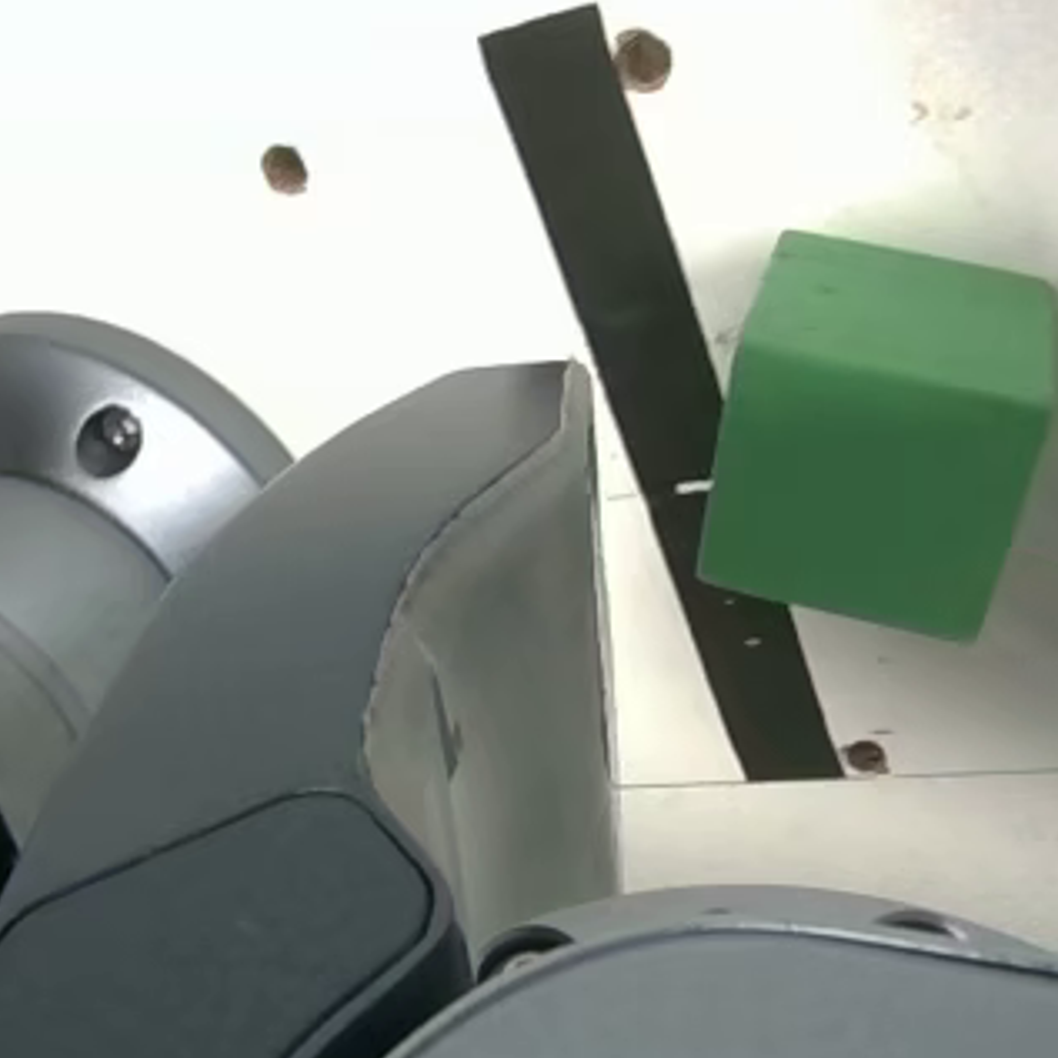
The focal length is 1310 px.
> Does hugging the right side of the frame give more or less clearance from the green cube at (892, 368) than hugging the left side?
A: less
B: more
A: less
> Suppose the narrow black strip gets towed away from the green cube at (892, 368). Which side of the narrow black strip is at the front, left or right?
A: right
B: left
B: left
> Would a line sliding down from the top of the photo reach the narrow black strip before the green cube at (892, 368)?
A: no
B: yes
B: yes
